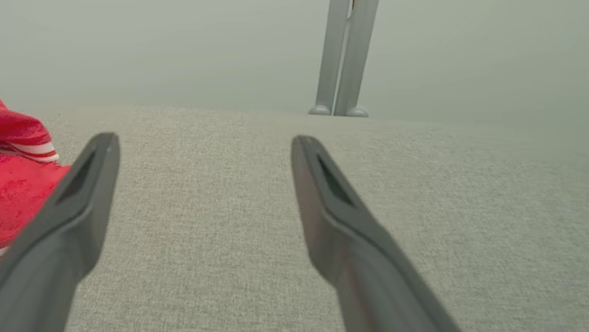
which farther the surface at (378, 310) vs the surface at (367, 17)	The surface at (367, 17)
Distance (the surface at (367, 17), the surface at (311, 89))	154 millimetres
depth to the surface at (311, 89)	811 millimetres
the surface at (404, 21) distance from viewpoint	759 millimetres
